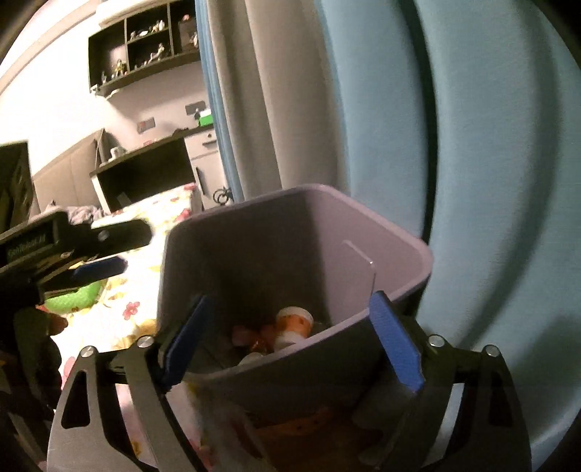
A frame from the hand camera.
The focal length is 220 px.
> Which is nearest the camera out of the spot at [361, 267] and the spot at [374, 65]?
The spot at [374, 65] is closest.
> Camera-to-spot at [228, 83] range?
Approximately 33.3 cm.
> Let me know the depth of the spot at [308, 366].
It's about 13.5 cm away.
> Estimate the distance that separates the spot at [367, 257] and the spot at [228, 83].
Roughly 37.8 cm in a straight line.
> Does the spot at [367, 257] or the spot at [426, 128] sit farther from the camera?
That would be the spot at [367, 257].
> Find the depth of the spot at [301, 383].
Maybe 14.4 cm.
